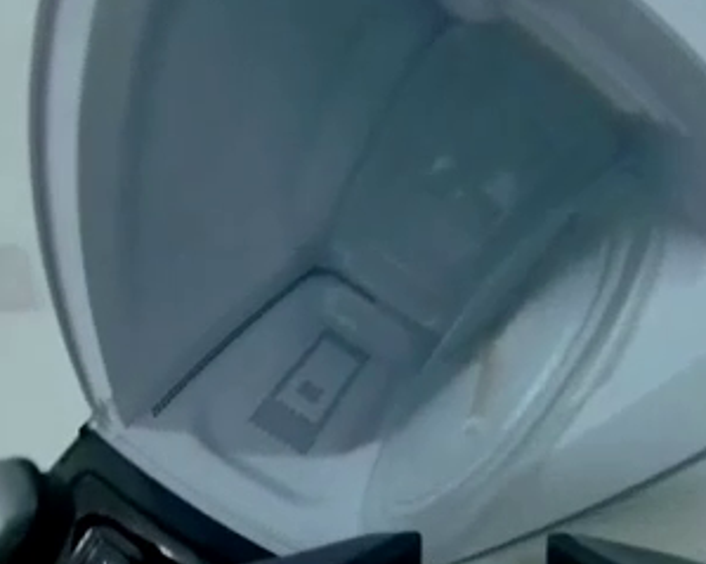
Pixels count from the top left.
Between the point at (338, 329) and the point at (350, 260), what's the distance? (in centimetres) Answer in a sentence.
The actual distance between the point at (338, 329) and the point at (350, 260) is close to 7.7 centimetres.
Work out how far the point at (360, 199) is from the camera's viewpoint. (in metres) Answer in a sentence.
The estimated depth of the point at (360, 199) from the camera is 0.359 metres.
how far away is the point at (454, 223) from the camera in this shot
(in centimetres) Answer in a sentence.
The point at (454, 223) sits 34.2 centimetres from the camera.
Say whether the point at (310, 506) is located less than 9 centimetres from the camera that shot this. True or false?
false
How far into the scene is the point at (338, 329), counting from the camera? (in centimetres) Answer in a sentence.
The point at (338, 329) lies at roughly 39.7 centimetres from the camera.
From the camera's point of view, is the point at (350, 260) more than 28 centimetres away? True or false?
true
